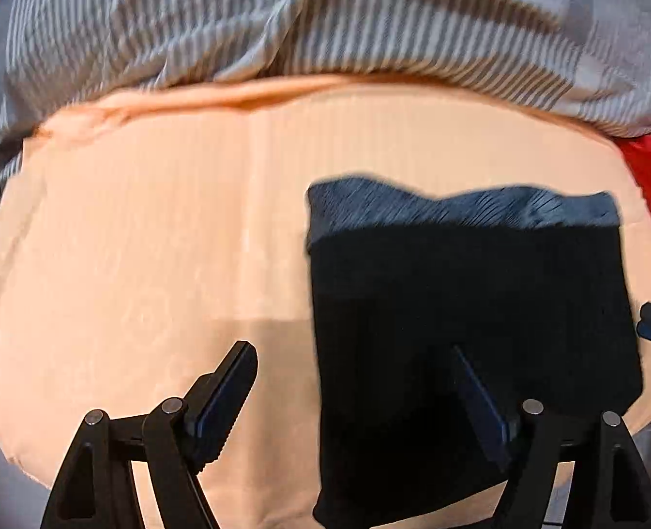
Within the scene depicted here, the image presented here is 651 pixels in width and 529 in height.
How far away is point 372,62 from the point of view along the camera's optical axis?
25.7cm

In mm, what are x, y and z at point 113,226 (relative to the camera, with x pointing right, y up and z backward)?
(-199, 35, -226)

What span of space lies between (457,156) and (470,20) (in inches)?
6.02

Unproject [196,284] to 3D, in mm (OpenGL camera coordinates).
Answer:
(-103, -16, -223)

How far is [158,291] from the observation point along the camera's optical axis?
21.7cm

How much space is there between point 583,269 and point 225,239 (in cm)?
27.1

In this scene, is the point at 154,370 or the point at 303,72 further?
the point at 303,72

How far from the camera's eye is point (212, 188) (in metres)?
0.250

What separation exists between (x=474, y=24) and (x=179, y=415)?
1.197 feet

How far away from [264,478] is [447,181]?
303mm

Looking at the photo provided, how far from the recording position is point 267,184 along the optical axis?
0.847 ft

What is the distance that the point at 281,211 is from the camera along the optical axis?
0.818 feet

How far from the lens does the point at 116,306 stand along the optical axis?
0.680ft

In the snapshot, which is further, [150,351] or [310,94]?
[310,94]

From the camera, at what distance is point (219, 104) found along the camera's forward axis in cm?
27.7

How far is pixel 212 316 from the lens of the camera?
0.218m
